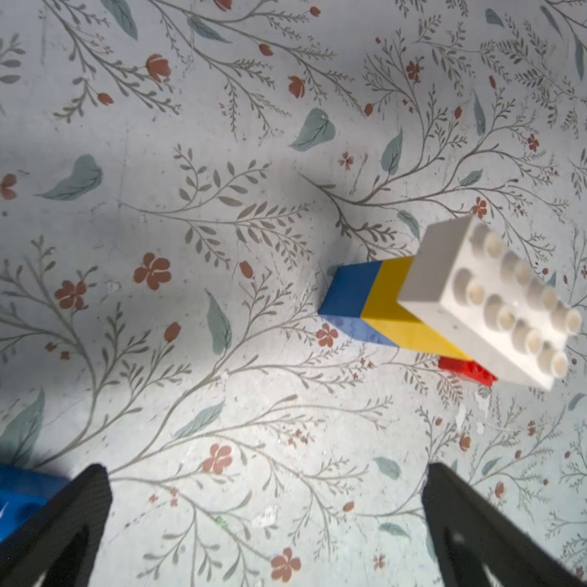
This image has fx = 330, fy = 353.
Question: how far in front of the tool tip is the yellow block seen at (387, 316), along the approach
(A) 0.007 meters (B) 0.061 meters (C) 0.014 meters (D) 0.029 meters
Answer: (B) 0.061 meters

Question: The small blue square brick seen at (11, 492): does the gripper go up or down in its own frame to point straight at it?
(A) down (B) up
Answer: (A) down

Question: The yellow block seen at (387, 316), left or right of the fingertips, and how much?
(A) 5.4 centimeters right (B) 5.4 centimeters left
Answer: (A) 5.4 centimeters right

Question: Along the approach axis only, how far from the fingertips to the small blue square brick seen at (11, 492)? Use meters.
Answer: 0.015 meters

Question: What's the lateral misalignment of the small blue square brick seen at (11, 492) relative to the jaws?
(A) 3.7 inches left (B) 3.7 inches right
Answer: (A) 3.7 inches left

